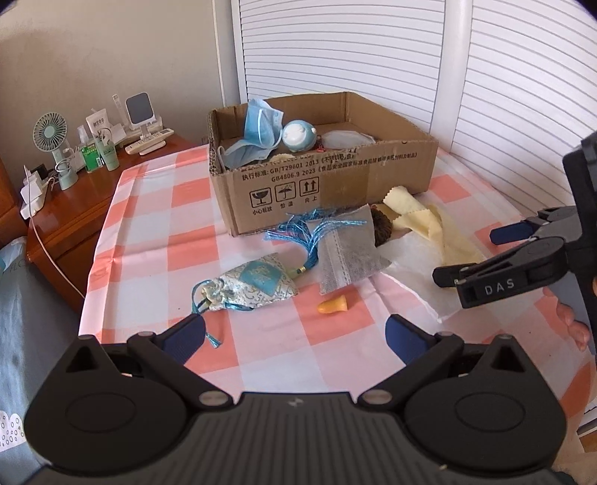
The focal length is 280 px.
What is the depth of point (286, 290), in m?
0.219
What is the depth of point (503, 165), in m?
0.376
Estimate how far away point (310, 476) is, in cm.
3.6
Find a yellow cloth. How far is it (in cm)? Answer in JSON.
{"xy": [429, 223], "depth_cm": 25.3}
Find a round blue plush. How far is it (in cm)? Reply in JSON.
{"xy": [298, 136], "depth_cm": 34.3}
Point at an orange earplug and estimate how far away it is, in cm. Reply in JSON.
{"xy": [332, 304], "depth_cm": 21.5}
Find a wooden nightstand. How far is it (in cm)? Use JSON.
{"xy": [74, 209], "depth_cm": 44.9}
